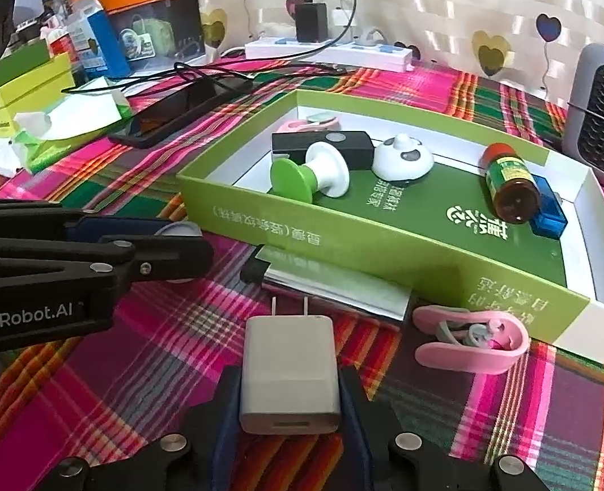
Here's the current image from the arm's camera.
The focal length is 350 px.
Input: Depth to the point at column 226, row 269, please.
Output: The depth at the point at column 226, row 269 is 17.0 cm.
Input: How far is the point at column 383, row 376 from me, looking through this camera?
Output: Seen from the camera, the point at column 383, row 376 lies at a depth of 12.7 cm.
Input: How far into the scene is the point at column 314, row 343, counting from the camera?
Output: The point at column 314, row 343 appears at a camera distance of 11.5 cm.
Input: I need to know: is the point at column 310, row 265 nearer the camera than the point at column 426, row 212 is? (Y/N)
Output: Y
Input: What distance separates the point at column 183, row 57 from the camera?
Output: In this image, the depth of the point at column 183, row 57 is roughly 54.0 cm.
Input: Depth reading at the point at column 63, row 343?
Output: From the viewpoint of this photo, the point at column 63, row 343 is 13.8 cm away.
